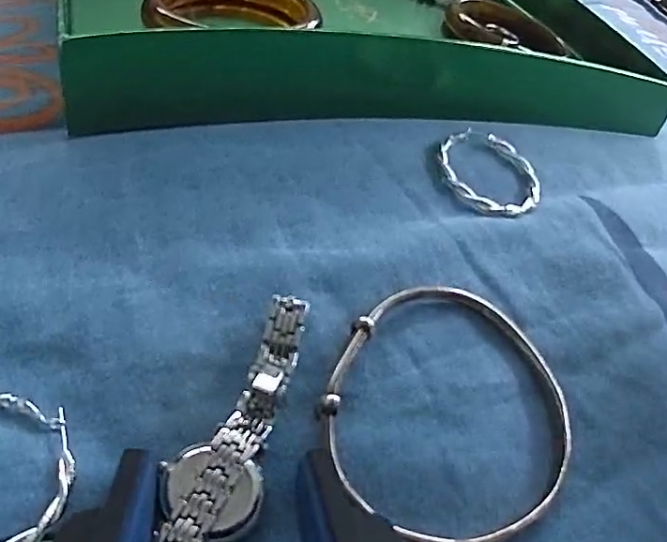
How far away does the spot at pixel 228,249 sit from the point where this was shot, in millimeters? 151 mm.
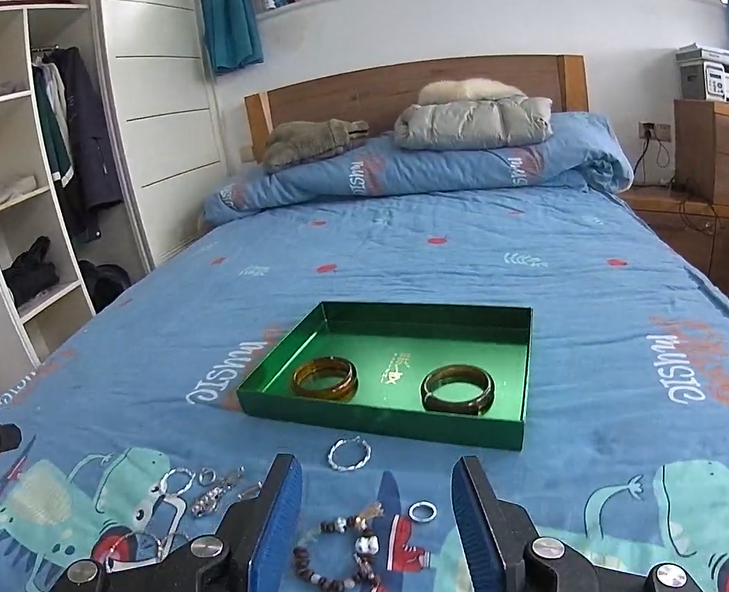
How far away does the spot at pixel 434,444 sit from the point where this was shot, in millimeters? 369 mm.
